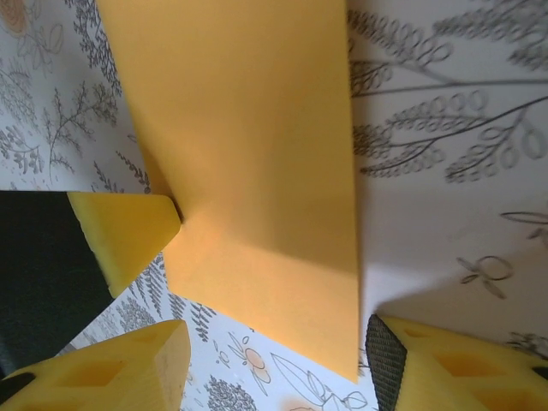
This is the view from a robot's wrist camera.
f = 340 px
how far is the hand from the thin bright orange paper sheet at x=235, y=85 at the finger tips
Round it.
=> 0.07 metres
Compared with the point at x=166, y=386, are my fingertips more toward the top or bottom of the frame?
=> top
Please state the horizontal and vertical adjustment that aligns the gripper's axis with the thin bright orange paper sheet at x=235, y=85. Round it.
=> 0.01 metres left and 0.06 metres up
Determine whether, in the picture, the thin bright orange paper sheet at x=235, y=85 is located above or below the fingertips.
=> above
